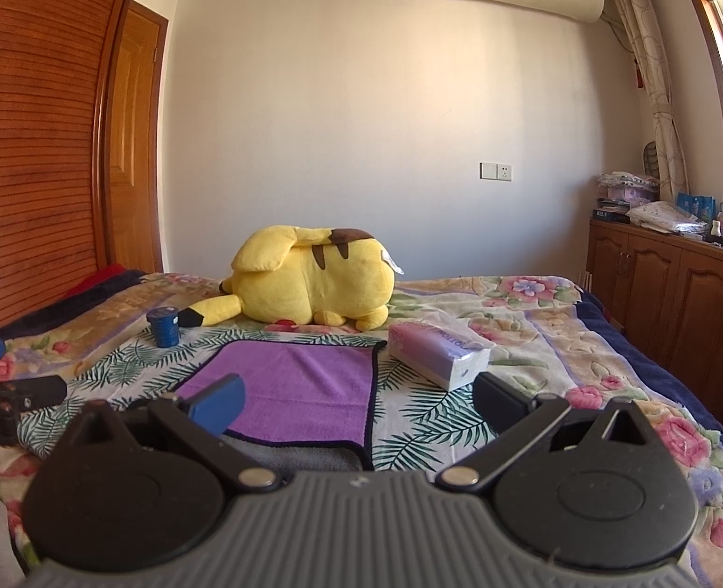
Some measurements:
The spot at <466, 27> — depth?

137 centimeters

Is the spot at <603, 347> located more distant from the camera compared to the spot at <314, 216>?

nope

Find the depth of the spot at <640, 181>.

121 centimeters

Taking 100 centimeters as the threshold, is the spot at <365, 321> beyond it from the camera?

nope

What is the distance between the camera and the spot at <211, 60>?

155 centimeters

Looking at this photo, what's the depth of the spot at <407, 30>?

142 centimeters

